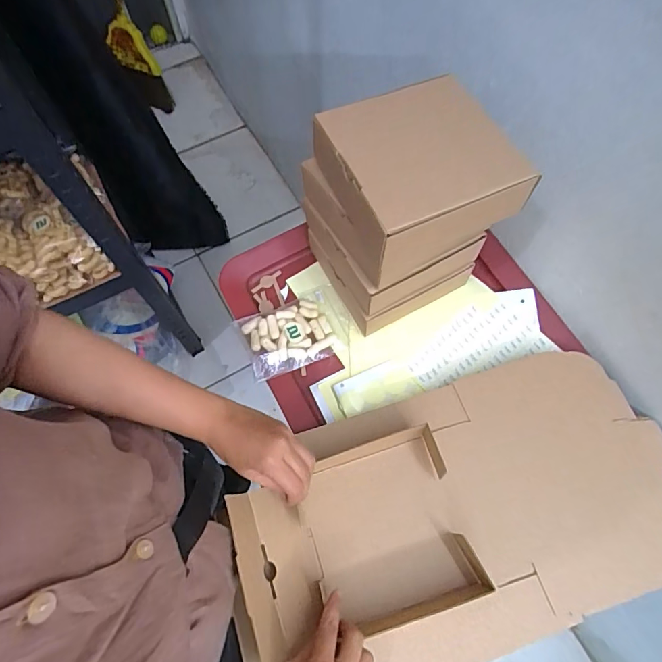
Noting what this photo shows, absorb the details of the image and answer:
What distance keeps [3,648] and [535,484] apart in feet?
1.558

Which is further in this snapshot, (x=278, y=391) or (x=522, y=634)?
(x=278, y=391)

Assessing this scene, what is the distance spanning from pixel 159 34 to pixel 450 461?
2.162 meters

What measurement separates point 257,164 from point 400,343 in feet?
4.155

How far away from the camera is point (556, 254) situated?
1.696 feet

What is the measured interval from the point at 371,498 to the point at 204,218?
1068 mm

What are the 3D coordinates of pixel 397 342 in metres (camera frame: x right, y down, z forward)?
(0.088, 0.015, 0.582)

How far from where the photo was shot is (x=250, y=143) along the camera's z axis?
1.704 meters

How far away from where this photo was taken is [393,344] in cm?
57.9

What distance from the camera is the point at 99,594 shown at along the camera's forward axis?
0.212 metres

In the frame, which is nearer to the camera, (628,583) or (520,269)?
(628,583)

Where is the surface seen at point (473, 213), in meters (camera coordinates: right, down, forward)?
(0.132, -0.109, 0.409)

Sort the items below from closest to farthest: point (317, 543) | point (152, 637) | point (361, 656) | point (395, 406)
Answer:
point (152, 637), point (361, 656), point (317, 543), point (395, 406)

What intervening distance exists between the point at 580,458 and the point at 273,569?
0.352 meters

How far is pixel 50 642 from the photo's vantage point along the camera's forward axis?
0.180 metres

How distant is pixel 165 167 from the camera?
1.166 meters

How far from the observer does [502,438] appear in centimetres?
50.5

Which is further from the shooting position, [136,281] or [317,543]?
[136,281]

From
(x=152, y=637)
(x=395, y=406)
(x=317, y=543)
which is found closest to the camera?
(x=152, y=637)

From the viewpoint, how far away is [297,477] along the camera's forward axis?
1.364 feet

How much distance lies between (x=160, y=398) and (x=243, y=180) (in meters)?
1.324

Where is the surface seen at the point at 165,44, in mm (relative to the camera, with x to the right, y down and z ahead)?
(-721, -1247, 1917)

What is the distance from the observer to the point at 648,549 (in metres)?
0.449
